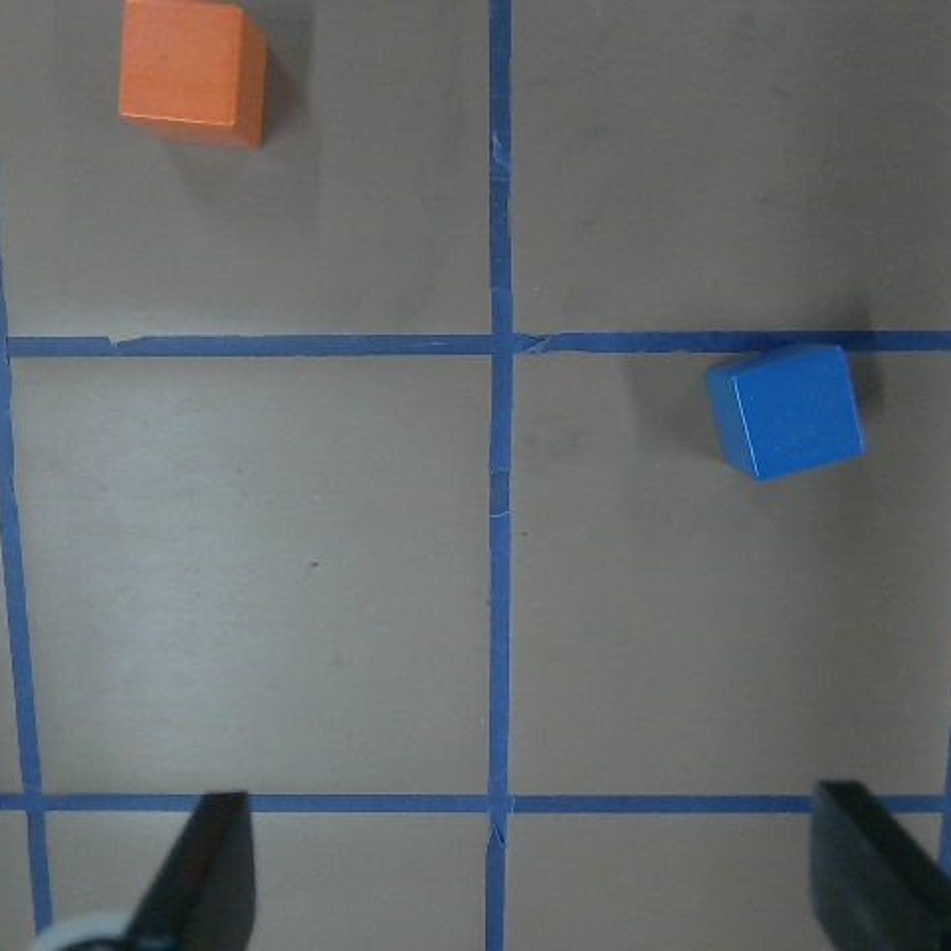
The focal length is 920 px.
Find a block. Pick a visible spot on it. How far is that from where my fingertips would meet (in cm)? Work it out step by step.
Where the fingertips would meet: at (526, 809), depth ~ 16.0 cm
Block: at (191, 58), depth ~ 38.1 cm
Forward = object depth - fingertip depth = 38.1 - 16.0 = 22.1 cm
Right of the fingertips ~ -12.2 cm
Down from the fingertips ~ -23.2 cm
Total distance = sqrt(forward**2 + right**2 + down**2) = sqrt(22.1**2 + (-12.2)**2 + (-23.2)**2) = 34.3 cm
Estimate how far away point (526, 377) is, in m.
0.448
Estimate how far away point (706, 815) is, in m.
0.485
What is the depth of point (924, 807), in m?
0.483
